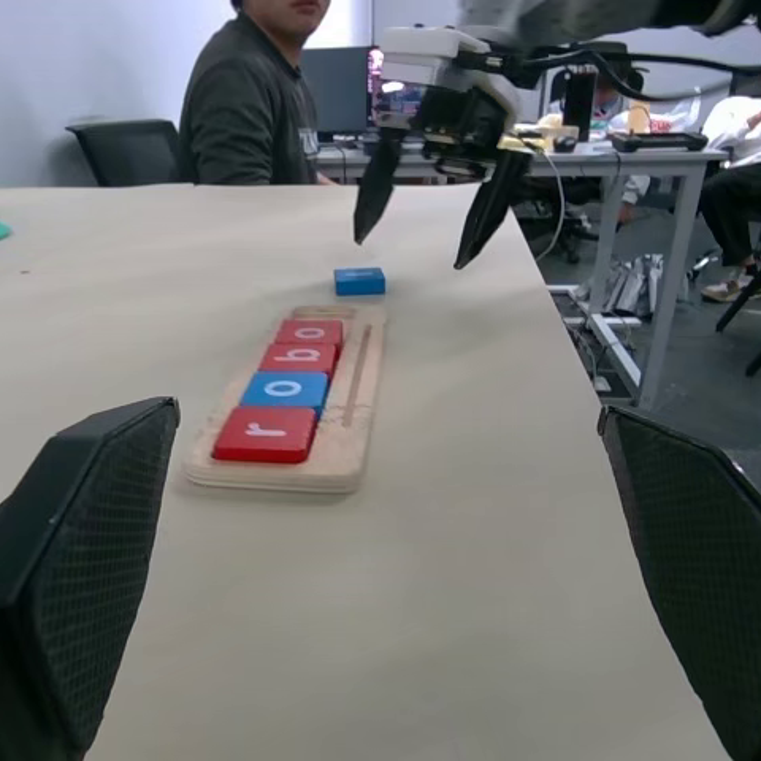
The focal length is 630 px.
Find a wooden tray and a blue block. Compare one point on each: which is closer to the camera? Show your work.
Wooden tray: at (333, 468), depth ~ 19.6 cm
Blue block: at (351, 281), depth ~ 36.1 cm
Compare the depths: 19.6 < 36.1
Answer: wooden tray
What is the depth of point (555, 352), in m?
0.293
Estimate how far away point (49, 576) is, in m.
0.059
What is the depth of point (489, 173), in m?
0.355
